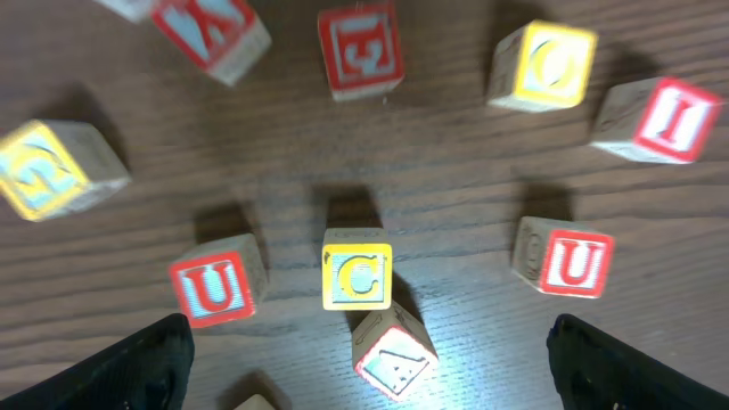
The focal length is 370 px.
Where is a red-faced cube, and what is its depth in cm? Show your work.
Position in the image: (358, 29)
Edge pixels: (324, 57), (398, 44)
Size in pixels = sqrt((398 - 324)**2 + (57 - 44)**2) = 75 px
Physical size ~ 3.0 cm
Distance = focal length * physical size / size in pixels = 370 * 3.0 / 75 = 14.8 cm
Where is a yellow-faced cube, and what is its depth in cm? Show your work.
Position in the image: (358, 249)
Edge pixels: (322, 268), (391, 268)
Size in pixels = 391 - 322 = 69 px
Physical size ~ 2.9 cm
Distance = focal length * physical size / size in pixels = 370 * 2.9 / 69 = 15.6 cm
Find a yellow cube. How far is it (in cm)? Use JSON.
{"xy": [64, 172], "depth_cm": 14.5}
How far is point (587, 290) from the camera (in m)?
0.169
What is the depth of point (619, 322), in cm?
20.6
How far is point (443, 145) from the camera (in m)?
0.183
